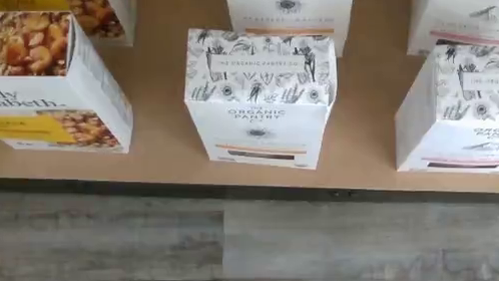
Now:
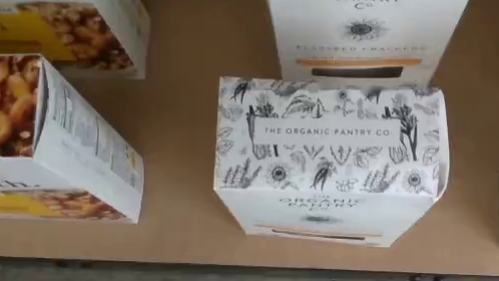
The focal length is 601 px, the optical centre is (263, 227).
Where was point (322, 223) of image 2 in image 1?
[261, 137]
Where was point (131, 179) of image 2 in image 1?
[124, 116]
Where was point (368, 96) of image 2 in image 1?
[284, 41]
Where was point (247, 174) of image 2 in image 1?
[207, 91]
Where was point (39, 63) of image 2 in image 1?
[69, 17]
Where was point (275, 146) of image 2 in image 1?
[224, 72]
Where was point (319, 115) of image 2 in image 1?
[253, 53]
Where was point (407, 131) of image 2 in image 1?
[308, 63]
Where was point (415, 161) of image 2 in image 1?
[314, 82]
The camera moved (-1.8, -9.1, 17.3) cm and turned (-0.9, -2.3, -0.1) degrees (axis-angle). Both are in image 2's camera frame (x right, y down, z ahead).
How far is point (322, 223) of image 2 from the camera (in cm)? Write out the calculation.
In image 1: (261, 137)
Lens distortion: small
Without the rotation = (261, 137) rotated by (0.9, 2.3, 0.1) degrees = (285, 127)
Parallax in y = 127 - 223 = -96 px
Pixels from centre = 127 - 227 = -100 px
Depth = (focal length * move down - pixels from centre * move ahead) / parallax = (601 * (-9.1) - (-100) * 17.3) / (-96) = (-5469.1 - (-1730)) / (-96) = -3739.1 / (-96) = 38.9 cm
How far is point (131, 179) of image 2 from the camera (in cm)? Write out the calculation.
In image 1: (124, 116)
Lens distortion: small
Without the rotation = (124, 116) rotated by (0.9, 2.3, 0.1) degrees = (149, 107)
Parallax in y = 107 - 179 = -72 px
Pixels from centre = 107 - 227 = -120 px
Depth = (focal length * move down - pixels from centre * move ahead) / parallax = (601 * (-9.1) - (-120) * 17.3) / (-72) = (-5469.1 - (-2076)) / (-72) = -3393.1 / (-72) = 47.1 cm
